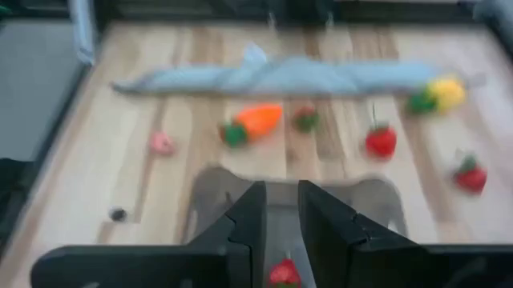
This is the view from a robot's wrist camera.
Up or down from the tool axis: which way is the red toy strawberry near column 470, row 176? For pointing at the red toy strawberry near column 470, row 176, the required vertical shift in the gripper's frame is down.
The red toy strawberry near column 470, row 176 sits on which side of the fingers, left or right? To grasp the red toy strawberry near column 470, row 176, the jaws have to slide right.
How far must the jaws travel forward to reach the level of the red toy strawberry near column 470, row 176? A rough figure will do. Depth-wise, along the approach, the red toy strawberry near column 470, row 176 lies in front of the fingers by 19 centimeters.
